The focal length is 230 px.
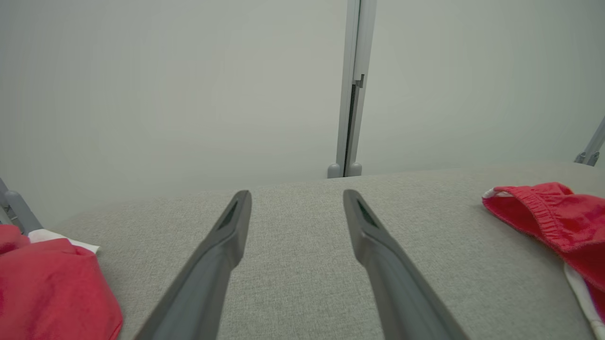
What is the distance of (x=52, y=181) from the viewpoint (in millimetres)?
628

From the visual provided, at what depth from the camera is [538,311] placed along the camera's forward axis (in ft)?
0.61

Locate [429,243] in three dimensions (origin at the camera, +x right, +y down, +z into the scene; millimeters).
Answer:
(142, 71, 258)

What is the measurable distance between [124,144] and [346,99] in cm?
62.6

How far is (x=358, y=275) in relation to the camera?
0.22m

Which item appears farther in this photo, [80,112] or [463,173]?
[80,112]

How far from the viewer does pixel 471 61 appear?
64.5cm

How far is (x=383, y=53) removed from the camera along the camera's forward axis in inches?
23.85

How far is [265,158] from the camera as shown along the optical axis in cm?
70.3

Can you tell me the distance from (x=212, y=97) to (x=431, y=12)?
0.60m

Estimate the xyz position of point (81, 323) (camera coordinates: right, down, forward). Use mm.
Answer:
(-165, 106, 161)

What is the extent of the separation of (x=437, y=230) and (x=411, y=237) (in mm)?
39

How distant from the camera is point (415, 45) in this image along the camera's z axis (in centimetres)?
60.6

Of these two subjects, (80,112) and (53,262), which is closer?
(53,262)

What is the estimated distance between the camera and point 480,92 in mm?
697

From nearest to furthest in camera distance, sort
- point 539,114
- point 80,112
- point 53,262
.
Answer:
point 53,262, point 80,112, point 539,114

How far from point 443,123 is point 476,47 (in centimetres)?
22.2

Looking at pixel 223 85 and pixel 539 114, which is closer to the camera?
pixel 223 85

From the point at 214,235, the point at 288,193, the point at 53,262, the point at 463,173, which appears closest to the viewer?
the point at 214,235

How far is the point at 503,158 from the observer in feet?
2.75

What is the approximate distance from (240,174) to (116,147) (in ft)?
1.11

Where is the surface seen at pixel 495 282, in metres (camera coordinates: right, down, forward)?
(0.182, 0.097, 0.213)

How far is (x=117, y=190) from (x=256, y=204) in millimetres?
589
